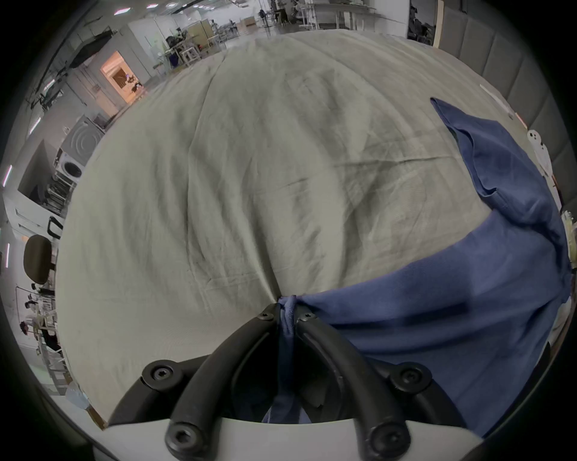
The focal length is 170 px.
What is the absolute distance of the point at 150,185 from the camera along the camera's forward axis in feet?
0.43

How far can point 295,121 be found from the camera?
120mm

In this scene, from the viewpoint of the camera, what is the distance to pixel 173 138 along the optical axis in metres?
0.15

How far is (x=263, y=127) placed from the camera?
12.4 cm

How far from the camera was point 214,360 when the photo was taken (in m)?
0.05

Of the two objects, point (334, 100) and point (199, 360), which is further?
point (334, 100)

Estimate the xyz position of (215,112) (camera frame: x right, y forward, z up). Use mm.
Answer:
(-81, 147, 131)

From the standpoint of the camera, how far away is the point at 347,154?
0.11 meters

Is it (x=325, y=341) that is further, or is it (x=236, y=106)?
(x=236, y=106)

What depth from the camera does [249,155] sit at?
12.3 centimetres

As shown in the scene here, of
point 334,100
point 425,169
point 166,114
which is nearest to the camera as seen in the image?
point 425,169

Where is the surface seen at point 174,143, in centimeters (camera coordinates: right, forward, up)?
(-12.3, 14.2, 9.4)

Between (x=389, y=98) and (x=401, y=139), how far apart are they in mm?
68

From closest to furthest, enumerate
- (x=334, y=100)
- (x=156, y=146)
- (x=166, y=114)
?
(x=334, y=100) → (x=156, y=146) → (x=166, y=114)

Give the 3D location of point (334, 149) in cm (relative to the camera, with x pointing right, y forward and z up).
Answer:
(3.3, 11.0, 5.8)

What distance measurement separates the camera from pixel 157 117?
0.19 metres

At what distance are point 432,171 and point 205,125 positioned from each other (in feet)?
0.70

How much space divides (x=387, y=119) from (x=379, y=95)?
1.80 inches

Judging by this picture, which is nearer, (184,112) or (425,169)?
(425,169)

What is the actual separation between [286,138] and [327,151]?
0.107 feet

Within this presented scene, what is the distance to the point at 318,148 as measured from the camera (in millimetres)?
111

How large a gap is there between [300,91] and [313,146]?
8.6 centimetres

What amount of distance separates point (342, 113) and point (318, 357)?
16.9 centimetres
